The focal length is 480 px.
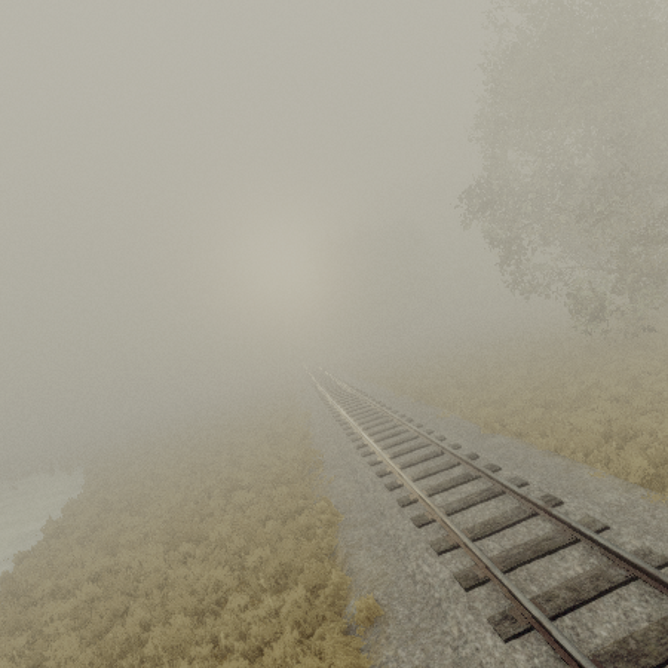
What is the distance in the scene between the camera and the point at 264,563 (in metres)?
10.7

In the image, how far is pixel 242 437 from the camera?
2862cm

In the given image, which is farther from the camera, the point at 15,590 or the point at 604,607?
the point at 15,590

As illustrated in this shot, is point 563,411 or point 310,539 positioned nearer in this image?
point 310,539

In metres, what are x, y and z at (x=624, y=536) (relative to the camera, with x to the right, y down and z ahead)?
(4.35, 3.05, 6.63)

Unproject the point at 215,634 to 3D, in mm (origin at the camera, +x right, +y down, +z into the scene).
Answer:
(-2054, 5368, 8613)

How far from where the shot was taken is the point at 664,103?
22026 mm

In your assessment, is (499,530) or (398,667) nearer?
(398,667)

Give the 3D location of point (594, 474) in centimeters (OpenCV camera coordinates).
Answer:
(537, 290, 919)

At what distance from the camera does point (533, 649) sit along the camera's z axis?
520 centimetres

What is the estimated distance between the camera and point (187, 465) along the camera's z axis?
2551 cm

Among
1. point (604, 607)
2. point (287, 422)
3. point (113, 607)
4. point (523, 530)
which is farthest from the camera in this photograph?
point (287, 422)

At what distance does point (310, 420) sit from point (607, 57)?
22.4 metres

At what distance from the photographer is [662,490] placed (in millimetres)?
8515

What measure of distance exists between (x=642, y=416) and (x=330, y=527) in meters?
8.50

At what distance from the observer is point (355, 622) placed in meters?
7.34

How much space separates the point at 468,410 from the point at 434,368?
39.9ft

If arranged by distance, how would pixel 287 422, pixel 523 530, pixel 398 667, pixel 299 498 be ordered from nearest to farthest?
pixel 398 667 → pixel 523 530 → pixel 299 498 → pixel 287 422

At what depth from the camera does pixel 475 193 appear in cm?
2414

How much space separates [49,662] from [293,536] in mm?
4893
